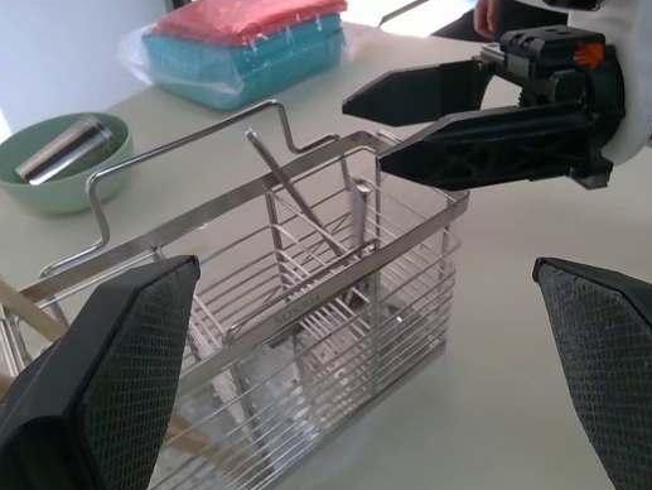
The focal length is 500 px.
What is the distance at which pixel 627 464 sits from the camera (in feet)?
0.243

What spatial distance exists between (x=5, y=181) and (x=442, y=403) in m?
0.436

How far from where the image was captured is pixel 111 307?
72mm

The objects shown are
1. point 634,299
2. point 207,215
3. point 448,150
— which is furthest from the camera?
point 207,215

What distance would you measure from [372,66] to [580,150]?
53.5cm

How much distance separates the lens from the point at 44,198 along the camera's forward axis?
0.444 m

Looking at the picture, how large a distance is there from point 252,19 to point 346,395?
0.464 meters

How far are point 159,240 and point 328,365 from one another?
4.35 inches

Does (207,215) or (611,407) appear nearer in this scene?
(611,407)

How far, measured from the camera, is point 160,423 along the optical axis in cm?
8.0

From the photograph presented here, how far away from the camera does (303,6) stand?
24.24 inches

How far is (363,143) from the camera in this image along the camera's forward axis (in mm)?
277

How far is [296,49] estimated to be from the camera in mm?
616

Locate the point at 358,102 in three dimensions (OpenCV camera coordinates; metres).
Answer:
(0.016, -0.070, 0.247)

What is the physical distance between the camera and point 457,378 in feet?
1.034

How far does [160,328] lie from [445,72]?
208 mm

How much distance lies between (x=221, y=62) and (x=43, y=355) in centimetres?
54.8

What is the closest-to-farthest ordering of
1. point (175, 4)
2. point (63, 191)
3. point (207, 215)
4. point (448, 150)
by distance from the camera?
point (448, 150), point (207, 215), point (63, 191), point (175, 4)

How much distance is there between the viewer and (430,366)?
12.68 inches

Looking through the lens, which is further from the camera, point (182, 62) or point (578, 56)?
point (182, 62)

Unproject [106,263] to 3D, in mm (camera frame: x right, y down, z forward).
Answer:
(-101, 8, 229)

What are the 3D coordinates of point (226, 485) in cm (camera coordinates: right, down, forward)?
(-5.4, 13.1, 27.2)

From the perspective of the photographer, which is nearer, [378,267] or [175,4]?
[378,267]
